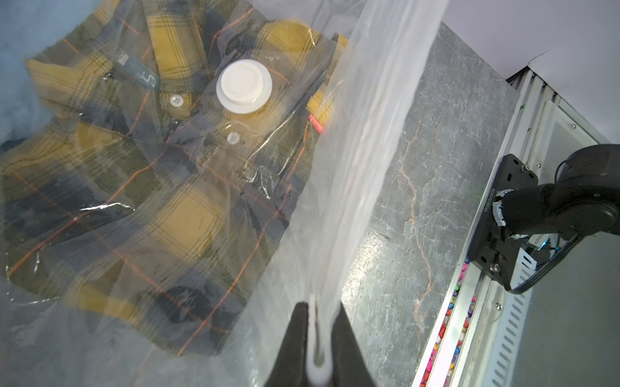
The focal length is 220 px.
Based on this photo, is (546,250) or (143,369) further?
(546,250)

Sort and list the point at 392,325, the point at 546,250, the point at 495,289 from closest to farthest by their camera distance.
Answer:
1. the point at 392,325
2. the point at 495,289
3. the point at 546,250

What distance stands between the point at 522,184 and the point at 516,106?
0.505ft

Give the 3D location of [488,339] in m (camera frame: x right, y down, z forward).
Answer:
(0.235, 0.185, 0.288)

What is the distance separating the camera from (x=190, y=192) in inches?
8.27

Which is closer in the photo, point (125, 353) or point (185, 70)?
point (125, 353)

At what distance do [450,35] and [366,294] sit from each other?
0.456 metres

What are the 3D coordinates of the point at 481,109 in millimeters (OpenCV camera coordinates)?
(299, -133, 381)

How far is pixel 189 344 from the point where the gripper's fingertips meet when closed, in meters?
0.173

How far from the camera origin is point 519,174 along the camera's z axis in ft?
1.171

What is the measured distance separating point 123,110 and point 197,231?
4.92 inches

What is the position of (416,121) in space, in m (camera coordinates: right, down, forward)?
(0.164, -0.100, 0.338)

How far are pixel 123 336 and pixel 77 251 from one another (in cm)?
7.9

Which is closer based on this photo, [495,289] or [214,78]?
[214,78]

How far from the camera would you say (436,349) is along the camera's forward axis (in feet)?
0.880

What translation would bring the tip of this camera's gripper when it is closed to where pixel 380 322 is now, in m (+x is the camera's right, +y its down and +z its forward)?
(0.081, 0.095, 0.161)

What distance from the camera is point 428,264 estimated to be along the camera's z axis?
290 millimetres

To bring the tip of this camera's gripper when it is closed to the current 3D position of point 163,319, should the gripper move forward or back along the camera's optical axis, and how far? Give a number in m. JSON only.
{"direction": "forward", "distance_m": 0.099}

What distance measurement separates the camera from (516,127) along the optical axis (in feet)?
1.293

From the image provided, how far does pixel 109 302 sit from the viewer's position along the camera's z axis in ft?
0.609

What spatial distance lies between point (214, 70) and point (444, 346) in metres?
0.411

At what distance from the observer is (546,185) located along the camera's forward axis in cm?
27.0

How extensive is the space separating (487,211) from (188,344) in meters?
0.412

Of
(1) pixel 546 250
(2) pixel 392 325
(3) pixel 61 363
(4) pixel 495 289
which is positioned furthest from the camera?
(1) pixel 546 250

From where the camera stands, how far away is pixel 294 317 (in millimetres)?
82

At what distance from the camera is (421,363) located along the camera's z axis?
0.258 metres

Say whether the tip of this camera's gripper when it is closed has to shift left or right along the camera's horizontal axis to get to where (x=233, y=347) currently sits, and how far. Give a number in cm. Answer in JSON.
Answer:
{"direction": "left", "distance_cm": 7.7}
